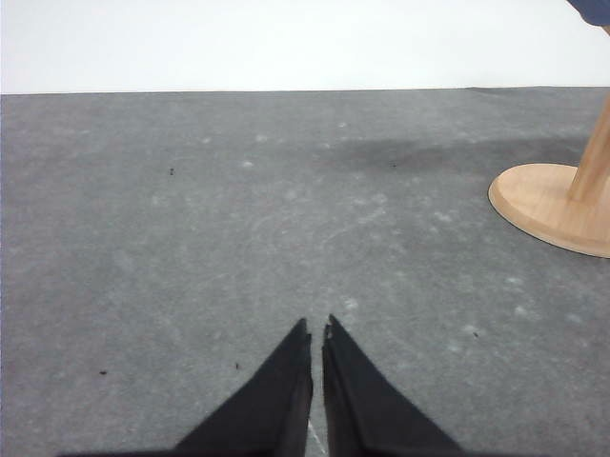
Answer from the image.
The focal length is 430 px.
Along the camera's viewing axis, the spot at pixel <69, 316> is 28 centimetres out.
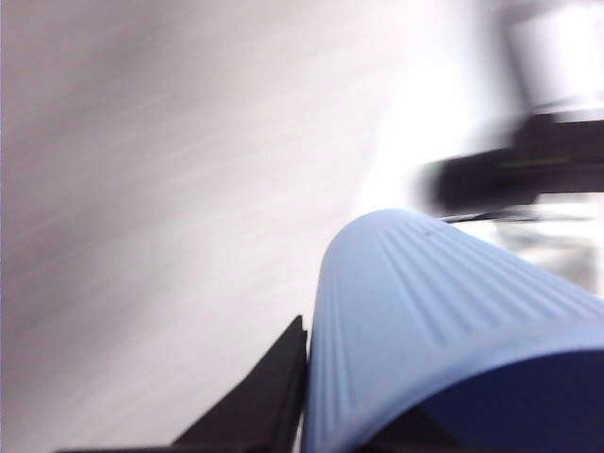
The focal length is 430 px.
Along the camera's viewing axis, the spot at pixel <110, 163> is 22 centimetres out.
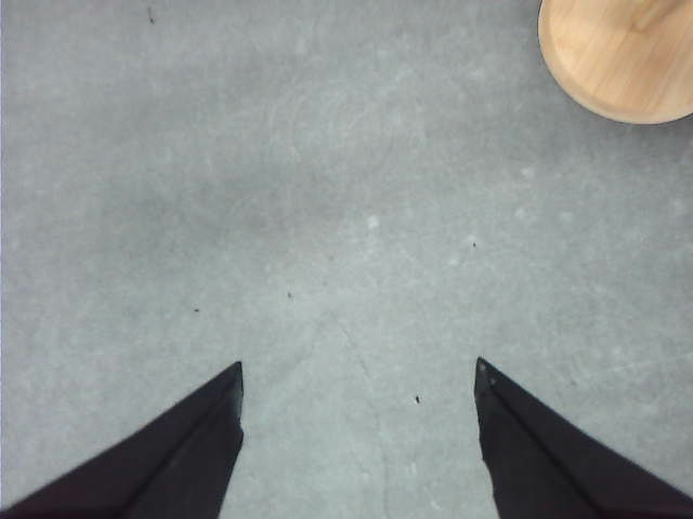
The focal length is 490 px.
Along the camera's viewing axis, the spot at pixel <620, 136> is 38 centimetres out.
